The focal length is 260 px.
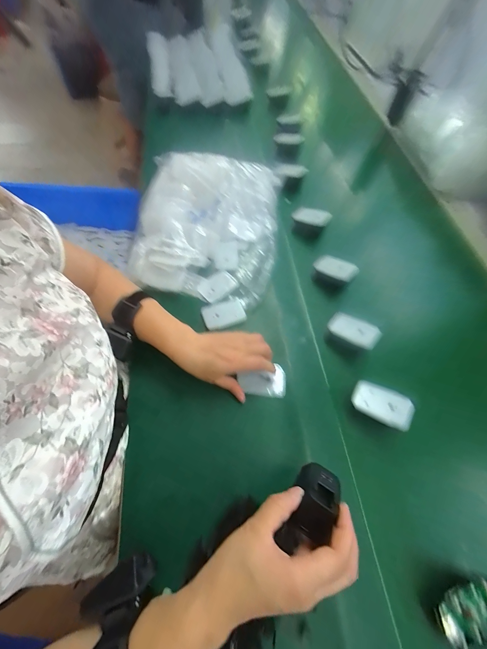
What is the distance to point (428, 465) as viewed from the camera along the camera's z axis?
1.956ft

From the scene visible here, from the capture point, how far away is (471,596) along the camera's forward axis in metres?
0.256

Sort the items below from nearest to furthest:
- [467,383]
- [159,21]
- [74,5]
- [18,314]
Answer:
1. [18,314]
2. [467,383]
3. [159,21]
4. [74,5]

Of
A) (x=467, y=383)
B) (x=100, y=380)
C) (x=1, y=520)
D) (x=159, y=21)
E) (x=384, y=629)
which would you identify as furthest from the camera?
(x=159, y=21)

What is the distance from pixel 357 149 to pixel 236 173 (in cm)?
65.4

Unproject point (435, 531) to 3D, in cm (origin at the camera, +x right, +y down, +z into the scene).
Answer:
(25.5, 28.0, 33.4)

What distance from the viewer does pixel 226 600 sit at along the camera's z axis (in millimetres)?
174

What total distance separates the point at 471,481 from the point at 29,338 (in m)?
0.805

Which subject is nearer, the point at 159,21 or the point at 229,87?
the point at 229,87

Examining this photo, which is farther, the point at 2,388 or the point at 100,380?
the point at 100,380

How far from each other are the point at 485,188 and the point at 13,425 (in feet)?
2.719

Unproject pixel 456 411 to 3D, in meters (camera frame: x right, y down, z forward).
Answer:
(0.462, 0.194, 0.570)

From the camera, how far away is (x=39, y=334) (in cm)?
18.6

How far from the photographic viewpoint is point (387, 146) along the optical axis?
2.430ft

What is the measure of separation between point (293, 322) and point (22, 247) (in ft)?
1.172

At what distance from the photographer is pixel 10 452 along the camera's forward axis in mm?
163

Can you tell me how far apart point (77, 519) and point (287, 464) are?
249mm

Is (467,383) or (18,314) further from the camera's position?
(467,383)

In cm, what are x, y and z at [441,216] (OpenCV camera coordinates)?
(44.2, -23.9, 62.1)

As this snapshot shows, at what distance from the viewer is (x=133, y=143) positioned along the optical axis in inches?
46.77

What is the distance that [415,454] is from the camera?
619 millimetres

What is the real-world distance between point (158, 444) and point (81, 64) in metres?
2.140

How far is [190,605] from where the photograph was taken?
0.178 metres
